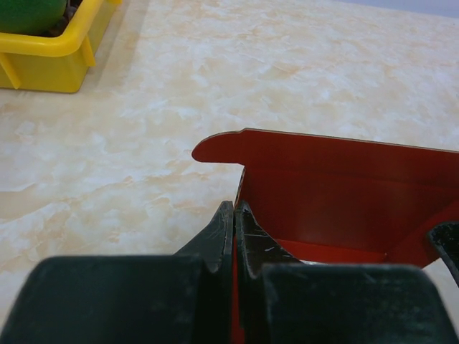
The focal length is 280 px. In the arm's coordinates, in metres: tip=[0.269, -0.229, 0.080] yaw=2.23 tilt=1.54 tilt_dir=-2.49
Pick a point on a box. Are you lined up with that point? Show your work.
Box: pixel (40, 64)
Spot straight below the gripper: (219, 258)
Gap right in the image ≈ -0.172 m
Gap up in the image ≈ 0.151 m
Image right, in the arm's axes = (cos(yaw), sin(yaw)) = (cos(2.23), sin(2.23)) = (-0.612, 0.790)
Image up, in the arm's axes = (-sin(yaw), cos(yaw)) = (-0.790, -0.612)
Move = gap right × image right + gap up × image up = -0.172 × (-0.612, 0.790) + 0.151 × (-0.790, -0.612) = (-0.014, -0.228) m
New position = tip + move = (0.269, -0.229) + (-0.014, -0.228) = (0.255, -0.457) m
Distance to move = √((-0.014)² + (-0.228)²) = 0.228 m
Lined up (within 0.02 m)? 0.228 ≥ 0.02, so no
